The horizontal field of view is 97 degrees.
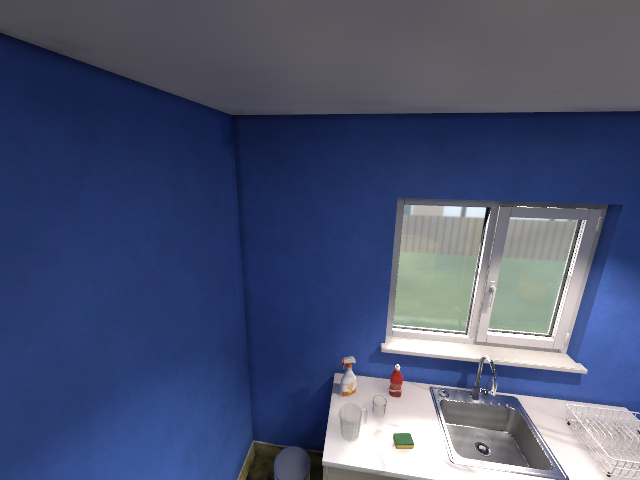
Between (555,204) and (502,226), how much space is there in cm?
29.7

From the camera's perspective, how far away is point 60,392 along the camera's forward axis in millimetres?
768

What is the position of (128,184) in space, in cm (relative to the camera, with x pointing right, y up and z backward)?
(-64.3, 18.6, -95.4)

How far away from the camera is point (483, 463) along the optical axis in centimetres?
140.9

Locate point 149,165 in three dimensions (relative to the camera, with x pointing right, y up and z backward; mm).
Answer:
(-626, 273, -1042)

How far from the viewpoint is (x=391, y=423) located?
1.621m

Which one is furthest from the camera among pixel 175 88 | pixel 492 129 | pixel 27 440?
pixel 492 129

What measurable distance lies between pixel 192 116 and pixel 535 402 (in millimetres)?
2536

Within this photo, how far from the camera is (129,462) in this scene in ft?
3.356

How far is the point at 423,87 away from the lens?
0.995 metres

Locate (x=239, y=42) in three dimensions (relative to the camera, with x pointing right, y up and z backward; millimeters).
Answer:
(-181, 443, -638)

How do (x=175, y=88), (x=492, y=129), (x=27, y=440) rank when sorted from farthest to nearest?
(x=492, y=129) > (x=175, y=88) > (x=27, y=440)

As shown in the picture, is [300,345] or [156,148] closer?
[156,148]

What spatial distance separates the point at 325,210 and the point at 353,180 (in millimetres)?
243

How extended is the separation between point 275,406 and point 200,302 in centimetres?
125.0

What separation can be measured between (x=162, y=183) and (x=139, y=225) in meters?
0.201

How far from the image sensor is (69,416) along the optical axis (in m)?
0.796

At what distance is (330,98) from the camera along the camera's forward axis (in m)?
1.188

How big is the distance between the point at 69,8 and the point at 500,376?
2456mm

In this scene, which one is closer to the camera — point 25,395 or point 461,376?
point 25,395

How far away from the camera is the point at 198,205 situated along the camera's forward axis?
1.367m

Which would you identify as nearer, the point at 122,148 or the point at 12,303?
the point at 12,303

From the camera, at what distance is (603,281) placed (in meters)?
1.591
